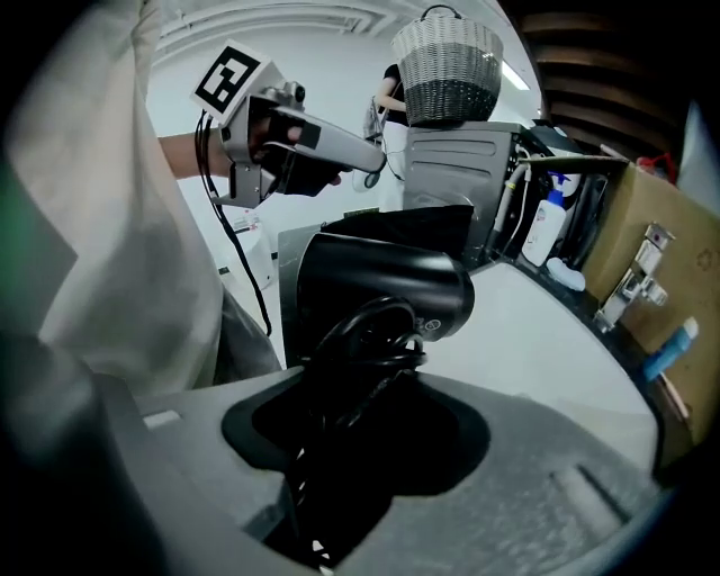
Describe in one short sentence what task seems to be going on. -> Someone seems to be using hand-held grippers to handle a black hair dryer with a bundled cord.
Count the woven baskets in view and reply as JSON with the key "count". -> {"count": 1}
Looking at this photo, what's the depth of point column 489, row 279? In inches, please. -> approx. 9.0in
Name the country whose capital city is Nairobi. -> Kenya
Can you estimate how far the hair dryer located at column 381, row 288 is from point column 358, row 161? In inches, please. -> approx. 4.4in
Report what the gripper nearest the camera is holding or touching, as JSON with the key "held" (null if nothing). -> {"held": "black hair dryer with a bundled cord"}
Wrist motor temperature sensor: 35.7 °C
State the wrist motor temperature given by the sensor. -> 35.7 °C
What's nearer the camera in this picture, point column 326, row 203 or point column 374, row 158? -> point column 374, row 158
